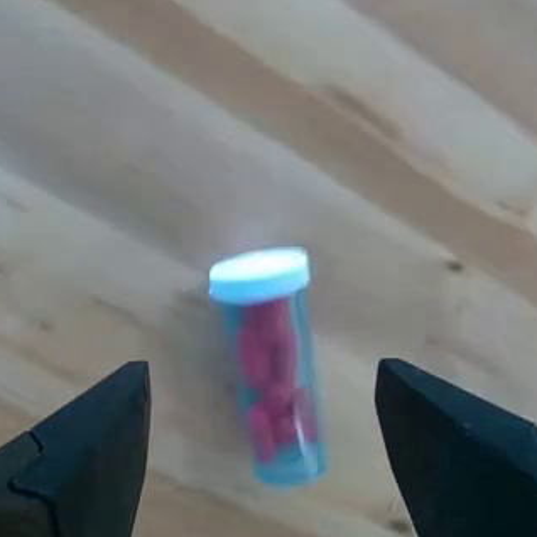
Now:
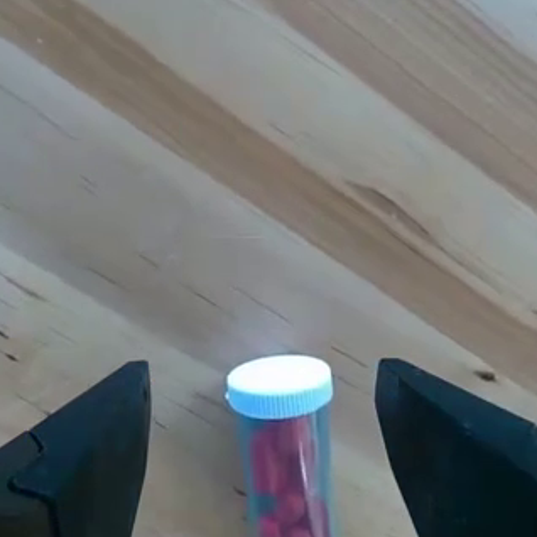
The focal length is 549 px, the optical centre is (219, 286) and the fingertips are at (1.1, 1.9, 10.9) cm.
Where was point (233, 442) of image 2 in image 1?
[219, 337]
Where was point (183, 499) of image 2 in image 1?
[173, 399]
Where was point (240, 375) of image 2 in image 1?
[223, 267]
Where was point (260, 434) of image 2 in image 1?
[244, 330]
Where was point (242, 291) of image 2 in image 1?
[220, 191]
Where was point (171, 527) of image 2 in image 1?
[164, 429]
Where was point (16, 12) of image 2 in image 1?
out of view
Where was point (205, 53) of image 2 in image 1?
out of view
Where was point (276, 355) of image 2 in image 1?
[255, 250]
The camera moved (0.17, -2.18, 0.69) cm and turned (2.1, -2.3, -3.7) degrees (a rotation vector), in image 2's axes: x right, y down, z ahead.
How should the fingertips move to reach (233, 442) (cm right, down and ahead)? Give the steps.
Same point in image 1: (219, 337)
Lens distortion: small
Without the rotation = (219, 337) rotated by (-2.1, 2.3, 3.7) degrees = (237, 358)
Parallax in y = 358 − 442 = -84 px
Pixels from centre = 358 − 286 = 72 px
Depth = (focal length × move down − pixels from centre × move ahead) / parallax = (549 × (-2.18) − 72 × 0.69) / (-84) = (-1196.82 − 49.68) / (-84) = -1246.5 / (-84) = 14.8 cm
Right of the camera = (x − centre x) × depth / focal length = (233 − 219) × 14.8 / 549 = 0.4 cm
Down from the camera = (y − centre y) × depth / focal length = (442 − 286) × 14.8 / 549 = 4.2 cm
From the fingertips = (right, down, depth) − fingertips = (0.4, 4.2, 14.8) − (1.1, 1.9, 10.9) = (-0.7, 2.3, 3.9) cm
Between the fingers? no
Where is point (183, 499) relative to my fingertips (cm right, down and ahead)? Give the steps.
Same point in image 1: (173, 399)
Lens distortion: small
Without the rotation = (173, 399) rotated by (-2.1, 2.3, 3.7) degrees = (187, 417)
Parallax in y = 417 − 499 = -82 px
Pixels from centre = 417 − 286 = 131 px
Depth = (focal length × move down − pixels from centre × move ahead) / parallax = (549 × (-2.18) − 131 × 0.69) / (-82) = (-1196.82 − 90.39) / (-82) = -1287.21 / (-82) = 15.7 cm
Right of the camera = (x − centre x) × depth / focal length = (183 − 219) × 15.7 / 549 = -1.0 cm
Down from the camera = (y − centre y) × depth / focal length = (499 − 286) × 15.7 / 549 = 6.1 cm
From the fingertips = (right, down, depth) − fingertips = (-1.0, 6.1, 15.7) − (1.1, 1.9, 10.9) = (-2.1, 4.2, 4.8) cm
Between the fingers? no
